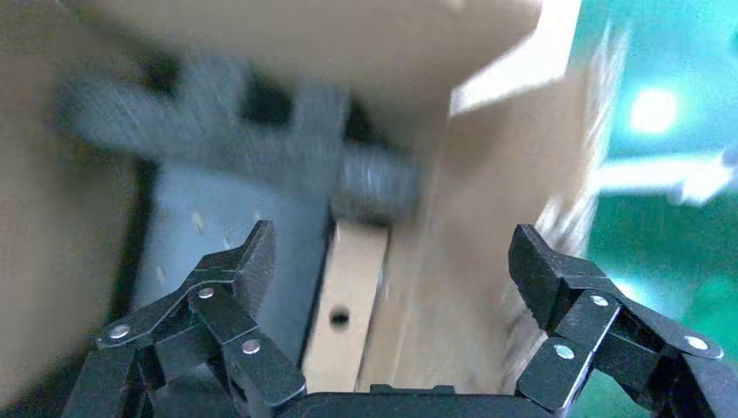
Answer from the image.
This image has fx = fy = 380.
**Question:** In this picture, how far from the camera is pixel (x=5, y=229)?
**Answer:** Roughly 22.1 centimetres.

**Question:** How far into the scene is pixel (x=184, y=249), counting from the camera?
**Answer:** 31.7 centimetres or so.

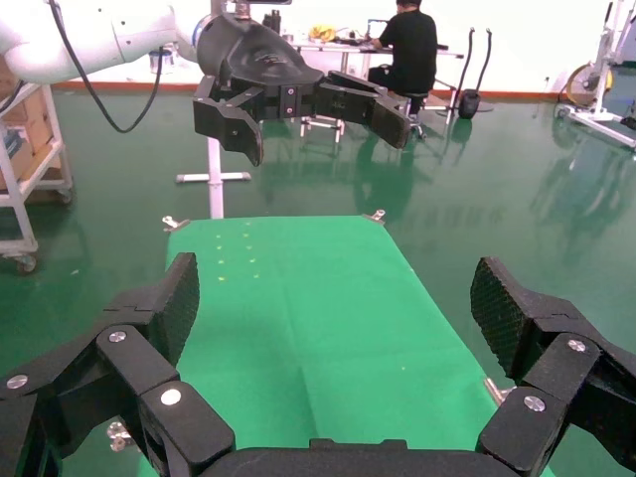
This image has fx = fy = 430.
**Question:** In this picture, how far from the camera is pixel (x=516, y=169)?
**Answer:** Roughly 386.8 centimetres.

**Question:** How far into the scene is pixel (x=180, y=122), counting from the camera?
**Answer:** 432.2 centimetres or so.

